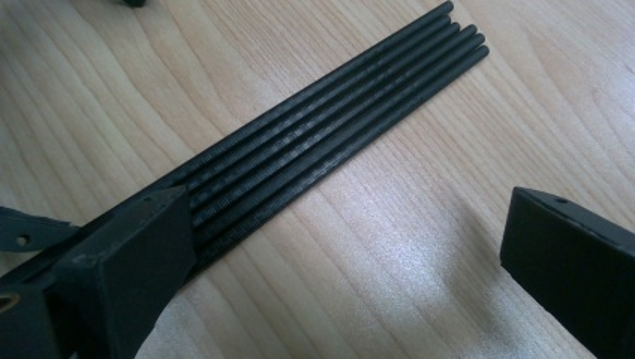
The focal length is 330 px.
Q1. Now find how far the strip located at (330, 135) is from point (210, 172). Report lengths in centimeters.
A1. Estimated: 4.1 cm.

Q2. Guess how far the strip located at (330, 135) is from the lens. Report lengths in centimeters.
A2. 11.0 cm.

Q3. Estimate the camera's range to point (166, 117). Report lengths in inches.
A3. Approximately 4.5 in.

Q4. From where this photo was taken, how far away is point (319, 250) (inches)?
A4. 4.0 in, roughly.

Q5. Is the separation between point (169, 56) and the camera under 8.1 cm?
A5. No.

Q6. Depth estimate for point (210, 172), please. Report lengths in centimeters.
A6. Depth: 10.6 cm.

